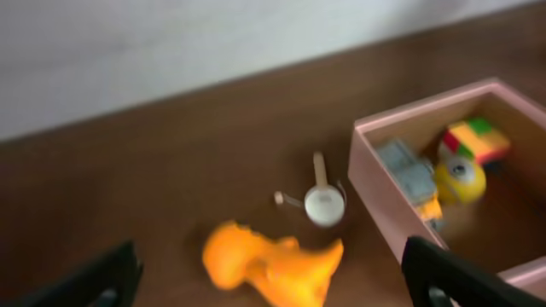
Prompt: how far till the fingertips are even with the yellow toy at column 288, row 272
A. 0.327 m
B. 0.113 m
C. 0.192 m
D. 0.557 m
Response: B.

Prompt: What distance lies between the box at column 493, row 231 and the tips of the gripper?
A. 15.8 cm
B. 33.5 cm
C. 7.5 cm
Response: B.

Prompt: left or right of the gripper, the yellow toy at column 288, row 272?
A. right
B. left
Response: A.

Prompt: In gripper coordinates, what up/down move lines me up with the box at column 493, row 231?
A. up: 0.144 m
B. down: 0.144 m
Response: B.

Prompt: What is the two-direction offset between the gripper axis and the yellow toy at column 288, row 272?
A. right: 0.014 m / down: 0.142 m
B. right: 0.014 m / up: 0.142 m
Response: A.

